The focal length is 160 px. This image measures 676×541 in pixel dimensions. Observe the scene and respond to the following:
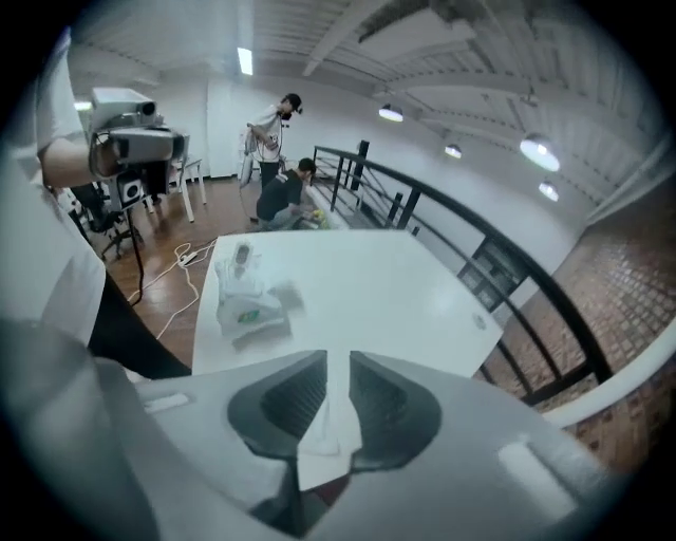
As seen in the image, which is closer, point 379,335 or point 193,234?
point 379,335

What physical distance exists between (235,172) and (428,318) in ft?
16.024

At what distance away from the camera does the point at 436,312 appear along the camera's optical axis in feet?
1.296

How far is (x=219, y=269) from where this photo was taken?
10.16 inches

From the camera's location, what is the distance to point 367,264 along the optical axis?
0.482 m

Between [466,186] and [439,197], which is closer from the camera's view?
[439,197]

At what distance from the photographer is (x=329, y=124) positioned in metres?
3.319

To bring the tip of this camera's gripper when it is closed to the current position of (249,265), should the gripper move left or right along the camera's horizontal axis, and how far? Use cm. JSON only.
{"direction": "left", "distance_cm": 17.0}

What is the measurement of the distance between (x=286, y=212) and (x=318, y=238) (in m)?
1.331

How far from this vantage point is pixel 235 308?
22.4 cm

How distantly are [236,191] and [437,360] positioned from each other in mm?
3757

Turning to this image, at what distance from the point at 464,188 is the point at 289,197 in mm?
5681

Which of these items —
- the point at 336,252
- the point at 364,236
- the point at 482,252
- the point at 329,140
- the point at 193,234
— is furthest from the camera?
the point at 482,252

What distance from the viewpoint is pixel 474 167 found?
3578 millimetres

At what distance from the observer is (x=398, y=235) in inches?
27.62

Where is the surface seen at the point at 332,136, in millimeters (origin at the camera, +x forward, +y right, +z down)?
(3588, -208, -3676)

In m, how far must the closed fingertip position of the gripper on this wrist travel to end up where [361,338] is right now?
0.214

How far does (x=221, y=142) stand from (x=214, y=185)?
113.1 centimetres

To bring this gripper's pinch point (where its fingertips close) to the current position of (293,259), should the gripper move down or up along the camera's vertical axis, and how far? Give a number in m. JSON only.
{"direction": "up", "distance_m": 0.087}

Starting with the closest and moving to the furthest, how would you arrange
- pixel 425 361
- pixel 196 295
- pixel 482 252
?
pixel 425 361 < pixel 196 295 < pixel 482 252

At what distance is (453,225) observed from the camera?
4.804m

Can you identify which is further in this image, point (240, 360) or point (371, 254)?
point (371, 254)

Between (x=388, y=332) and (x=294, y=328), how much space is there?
194 mm

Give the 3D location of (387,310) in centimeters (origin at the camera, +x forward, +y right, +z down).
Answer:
(36.7, 11.3, 9.2)

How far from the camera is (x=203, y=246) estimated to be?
4.754ft

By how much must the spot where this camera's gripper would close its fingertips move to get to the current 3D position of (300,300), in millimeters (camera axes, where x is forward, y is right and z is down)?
(229, -78, 10)

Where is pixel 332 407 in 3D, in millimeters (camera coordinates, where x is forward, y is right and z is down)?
(200, -12, 207)
